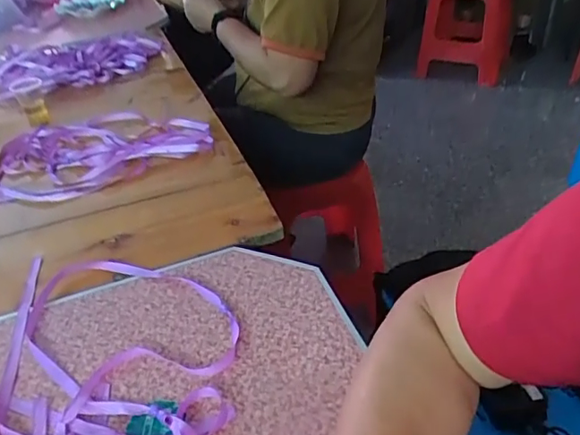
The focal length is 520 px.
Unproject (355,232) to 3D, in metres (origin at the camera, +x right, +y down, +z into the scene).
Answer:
(0.192, 0.043, 1.530)

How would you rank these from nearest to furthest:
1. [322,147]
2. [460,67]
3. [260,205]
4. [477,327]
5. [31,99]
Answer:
[477,327] < [260,205] < [31,99] < [322,147] < [460,67]

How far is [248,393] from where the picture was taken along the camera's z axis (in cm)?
41.6

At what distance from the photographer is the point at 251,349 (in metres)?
0.451

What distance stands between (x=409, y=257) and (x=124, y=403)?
4.120 ft

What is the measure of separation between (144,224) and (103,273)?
84mm

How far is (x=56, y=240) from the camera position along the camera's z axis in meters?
0.596

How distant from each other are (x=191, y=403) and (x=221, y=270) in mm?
155

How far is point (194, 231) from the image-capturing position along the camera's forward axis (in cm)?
60.3

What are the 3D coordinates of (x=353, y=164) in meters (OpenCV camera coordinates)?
(0.149, -0.125, 1.224)

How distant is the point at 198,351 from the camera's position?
1.490 ft

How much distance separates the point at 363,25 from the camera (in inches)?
34.89

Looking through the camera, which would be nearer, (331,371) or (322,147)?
(331,371)

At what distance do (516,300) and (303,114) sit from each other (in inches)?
31.71

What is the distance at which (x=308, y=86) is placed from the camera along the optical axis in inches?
39.43

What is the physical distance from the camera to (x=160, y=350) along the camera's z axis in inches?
18.03

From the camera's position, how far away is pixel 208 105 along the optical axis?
901 mm

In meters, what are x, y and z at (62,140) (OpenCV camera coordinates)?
(-0.350, -0.119, 0.791)

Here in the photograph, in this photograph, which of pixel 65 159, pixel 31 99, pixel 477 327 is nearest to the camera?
pixel 477 327

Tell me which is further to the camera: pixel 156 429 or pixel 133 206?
pixel 133 206

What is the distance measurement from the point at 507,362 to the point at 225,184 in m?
0.422

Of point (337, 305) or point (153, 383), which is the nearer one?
point (153, 383)

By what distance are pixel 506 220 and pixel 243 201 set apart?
4.289 ft
